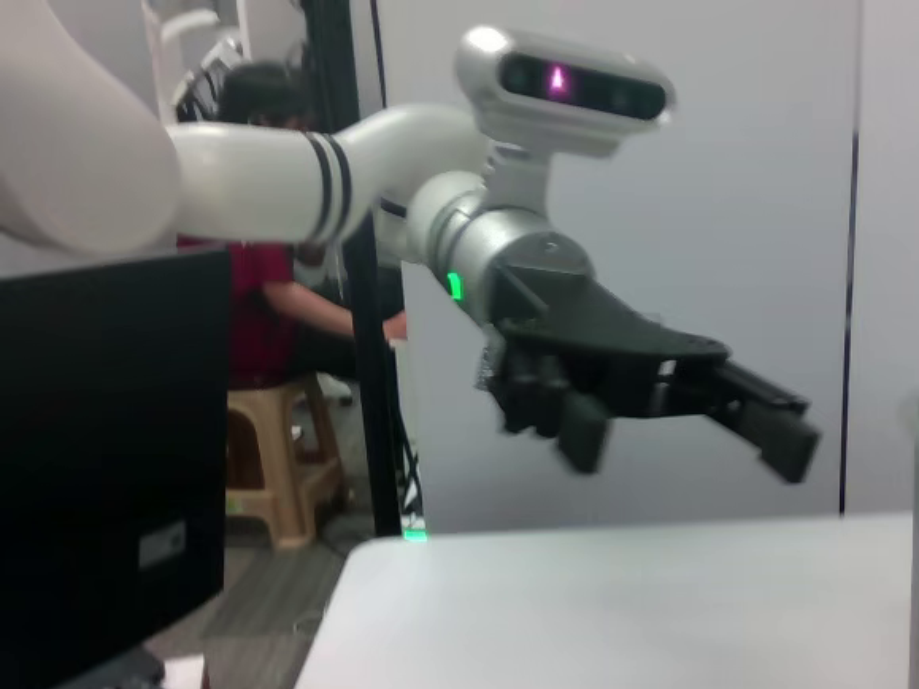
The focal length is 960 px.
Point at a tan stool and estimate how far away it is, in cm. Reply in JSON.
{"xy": [276, 483], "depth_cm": 239.8}
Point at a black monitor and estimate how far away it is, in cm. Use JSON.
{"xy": [115, 357], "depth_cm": 75.1}
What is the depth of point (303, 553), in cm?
238.0
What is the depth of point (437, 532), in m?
0.88
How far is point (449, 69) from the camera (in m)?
0.76
